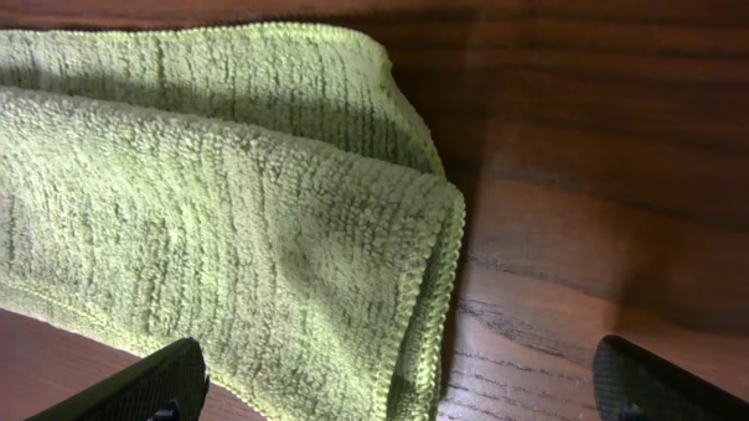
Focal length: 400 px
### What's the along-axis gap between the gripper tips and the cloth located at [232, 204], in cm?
3.4cm

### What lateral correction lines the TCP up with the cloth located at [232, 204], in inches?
1.8in to the left

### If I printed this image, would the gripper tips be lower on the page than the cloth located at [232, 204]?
yes

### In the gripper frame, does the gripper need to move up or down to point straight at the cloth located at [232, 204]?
up

